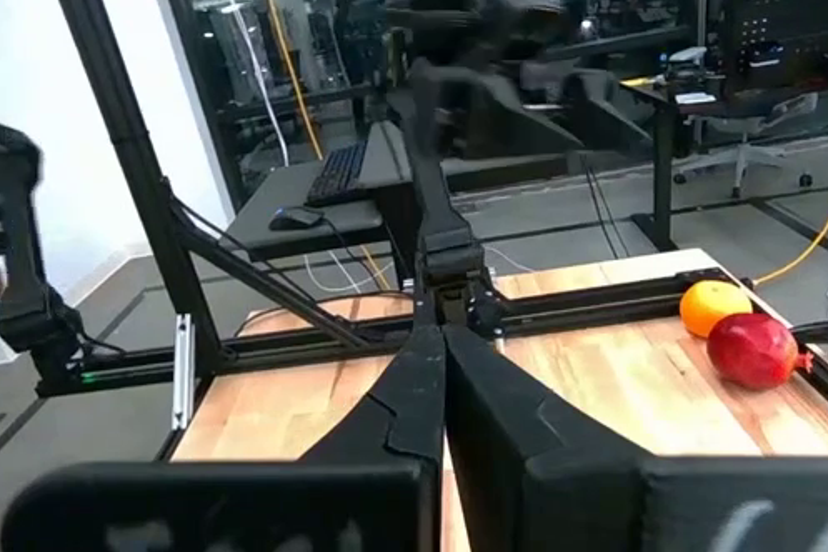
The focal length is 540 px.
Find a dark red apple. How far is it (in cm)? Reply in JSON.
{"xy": [755, 356], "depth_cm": 55.3}
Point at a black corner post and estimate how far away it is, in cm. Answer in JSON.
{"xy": [180, 264], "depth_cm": 72.1}
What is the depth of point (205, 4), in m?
3.48
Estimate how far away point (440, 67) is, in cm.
48.6
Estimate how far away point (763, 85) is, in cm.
203.5
